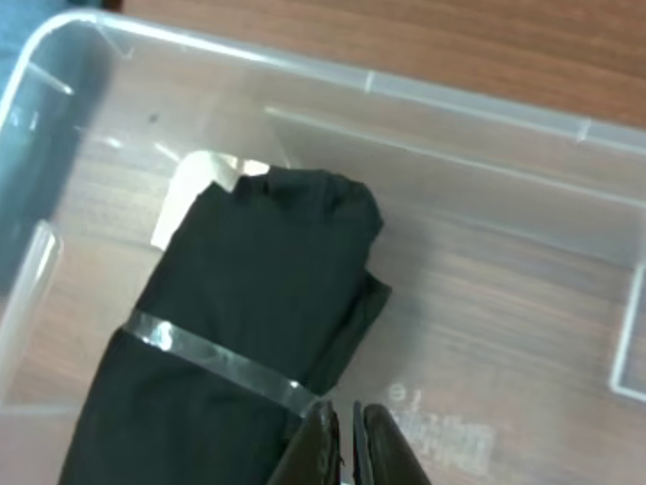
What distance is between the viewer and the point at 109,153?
1.307ft

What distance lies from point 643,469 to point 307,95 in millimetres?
256

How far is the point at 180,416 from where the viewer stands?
283 millimetres

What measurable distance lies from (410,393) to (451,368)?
27 mm

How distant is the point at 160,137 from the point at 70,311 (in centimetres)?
12.7

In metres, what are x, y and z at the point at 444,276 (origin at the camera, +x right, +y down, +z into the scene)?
(0.071, 0.020, 0.334)

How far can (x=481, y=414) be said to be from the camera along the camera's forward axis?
31.6cm

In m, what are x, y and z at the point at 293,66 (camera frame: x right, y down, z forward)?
(-0.012, -0.071, 0.230)

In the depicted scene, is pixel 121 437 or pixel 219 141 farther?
pixel 219 141

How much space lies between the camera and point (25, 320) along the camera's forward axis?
1.008ft

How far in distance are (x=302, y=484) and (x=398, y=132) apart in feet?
0.657

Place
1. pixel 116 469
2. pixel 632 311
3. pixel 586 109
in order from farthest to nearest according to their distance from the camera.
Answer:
pixel 586 109 → pixel 632 311 → pixel 116 469

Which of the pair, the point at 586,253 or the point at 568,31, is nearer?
the point at 586,253

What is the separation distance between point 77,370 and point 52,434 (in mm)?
40

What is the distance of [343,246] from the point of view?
29.4 cm

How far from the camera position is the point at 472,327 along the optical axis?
32.6cm

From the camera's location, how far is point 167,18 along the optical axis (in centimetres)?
41.1

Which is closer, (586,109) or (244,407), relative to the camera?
(244,407)

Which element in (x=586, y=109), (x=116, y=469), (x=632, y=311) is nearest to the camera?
(x=116, y=469)

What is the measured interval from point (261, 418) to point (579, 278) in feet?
0.618

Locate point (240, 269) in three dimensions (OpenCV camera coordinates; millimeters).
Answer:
(-41, 13, 297)

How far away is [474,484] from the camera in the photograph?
0.310m

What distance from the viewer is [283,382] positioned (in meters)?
0.283
